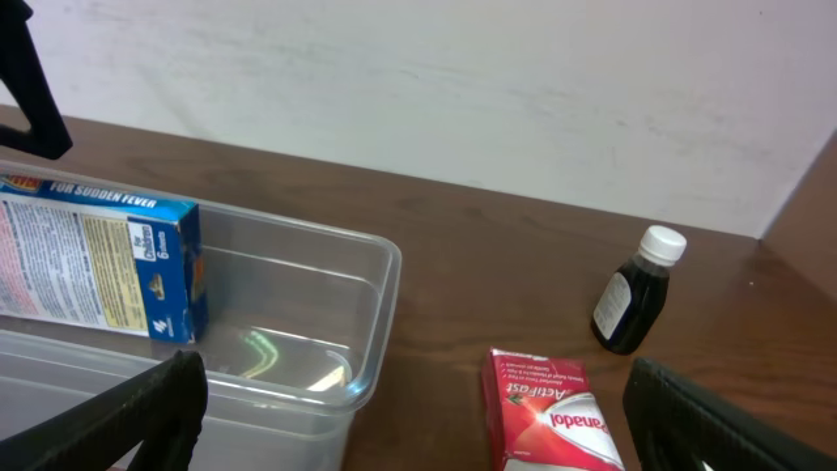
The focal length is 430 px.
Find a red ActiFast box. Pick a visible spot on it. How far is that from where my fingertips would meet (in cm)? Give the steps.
Where the fingertips would meet: at (413, 389), depth ~ 9.5 cm
Red ActiFast box: at (547, 429), depth ~ 24.7 cm
Ahead = object depth - fingertip depth = 24.7 - 9.5 = 15.2 cm
Right of the fingertips ~ 7.8 cm
Down from the fingertips ~ 8.0 cm
Distance = sqrt(ahead**2 + right**2 + down**2) = sqrt(15.2**2 + 7.8**2 + 8.0**2) = 18.9 cm
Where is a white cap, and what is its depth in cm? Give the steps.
Location: (663, 242)
Edges: (654, 262), (670, 229)
Size in the image = sqrt((670 - 654)**2 + (262 - 229)**2) = 37 px
Real size ~ 2.9 cm
Distance from the camera = focal length * real size / size in the image = 430 * 2.9 / 37 = 33.7 cm
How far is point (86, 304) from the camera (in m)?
0.267
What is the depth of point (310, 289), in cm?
29.5
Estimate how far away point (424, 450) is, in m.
0.261
